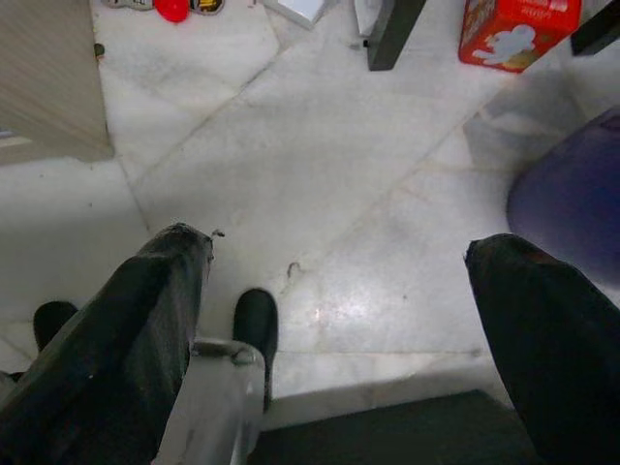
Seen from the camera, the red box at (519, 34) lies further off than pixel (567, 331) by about 513mm.
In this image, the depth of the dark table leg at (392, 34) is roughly 565mm.
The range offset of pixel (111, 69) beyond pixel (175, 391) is 551mm.
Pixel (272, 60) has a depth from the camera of 646mm.
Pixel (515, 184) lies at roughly 650mm from the camera.
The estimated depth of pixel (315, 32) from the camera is 650mm.
